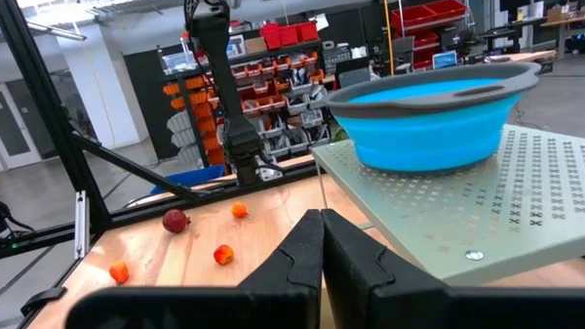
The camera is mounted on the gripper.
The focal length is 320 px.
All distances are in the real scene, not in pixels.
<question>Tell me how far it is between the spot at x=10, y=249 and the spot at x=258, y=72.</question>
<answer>186 centimetres</answer>
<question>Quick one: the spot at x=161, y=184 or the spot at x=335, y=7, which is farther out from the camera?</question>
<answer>the spot at x=335, y=7</answer>
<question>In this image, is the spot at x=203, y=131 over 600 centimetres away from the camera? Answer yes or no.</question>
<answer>no</answer>
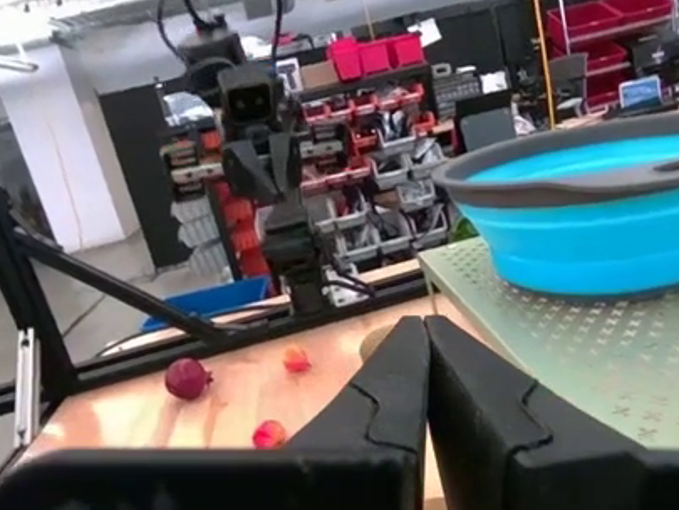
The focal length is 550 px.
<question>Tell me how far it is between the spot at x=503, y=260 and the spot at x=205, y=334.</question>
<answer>55 centimetres</answer>
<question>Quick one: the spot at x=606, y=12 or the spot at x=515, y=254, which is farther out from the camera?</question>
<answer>the spot at x=606, y=12</answer>
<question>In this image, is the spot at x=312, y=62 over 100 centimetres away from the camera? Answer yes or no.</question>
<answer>yes</answer>
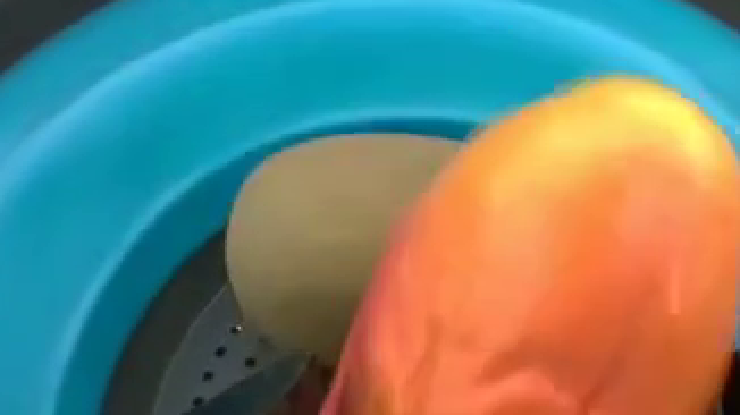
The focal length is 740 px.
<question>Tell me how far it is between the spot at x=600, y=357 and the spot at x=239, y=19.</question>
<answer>11 centimetres</answer>
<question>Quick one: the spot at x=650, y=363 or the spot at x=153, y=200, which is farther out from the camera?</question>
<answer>the spot at x=153, y=200</answer>
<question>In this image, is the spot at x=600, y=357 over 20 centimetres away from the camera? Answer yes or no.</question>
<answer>no</answer>
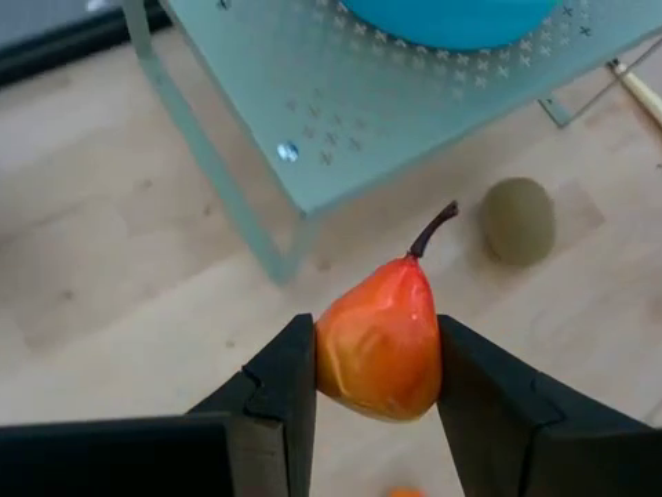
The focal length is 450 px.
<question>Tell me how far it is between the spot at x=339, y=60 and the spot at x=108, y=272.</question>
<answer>22 centimetres</answer>
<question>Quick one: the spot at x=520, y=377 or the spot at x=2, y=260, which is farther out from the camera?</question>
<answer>the spot at x=2, y=260</answer>
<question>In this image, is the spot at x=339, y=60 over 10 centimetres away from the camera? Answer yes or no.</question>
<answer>yes</answer>
